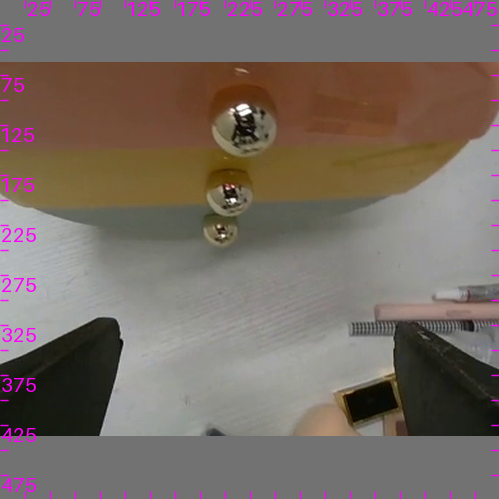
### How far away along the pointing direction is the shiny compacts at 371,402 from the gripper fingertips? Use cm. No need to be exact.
7 centimeters

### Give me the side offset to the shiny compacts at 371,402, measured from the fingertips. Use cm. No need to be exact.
right 7 centimeters

